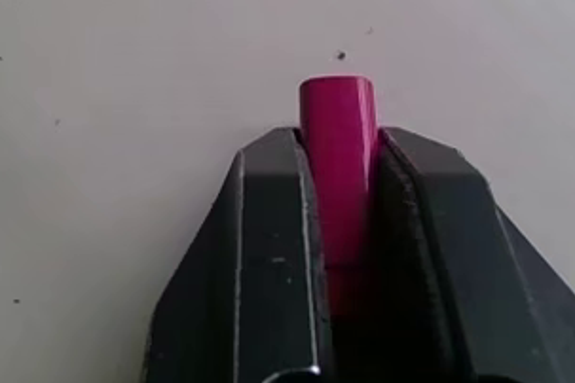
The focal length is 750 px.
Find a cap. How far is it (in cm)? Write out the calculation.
Pixel: (342, 127)
Edge pixels: (336, 78), (350, 313)
Apparent span = sqrt((350 - 336)**2 + (313 - 78)**2) = 235 px
Real span ~ 2.9 cm
Distance from the camera = focal length * real span / apparent span = 750 * 2.9 / 235 = 9.3 cm
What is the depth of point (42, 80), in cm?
11.9
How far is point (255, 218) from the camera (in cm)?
7.1
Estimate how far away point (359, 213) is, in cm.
8.6
